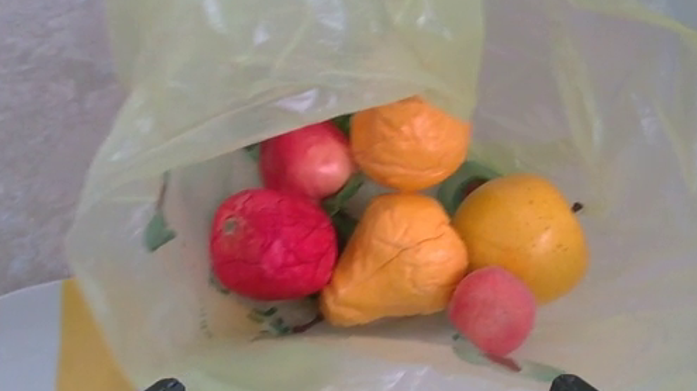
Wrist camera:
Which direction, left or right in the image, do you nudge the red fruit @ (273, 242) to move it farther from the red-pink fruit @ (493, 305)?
left
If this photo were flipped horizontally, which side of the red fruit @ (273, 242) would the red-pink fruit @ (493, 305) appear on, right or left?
left
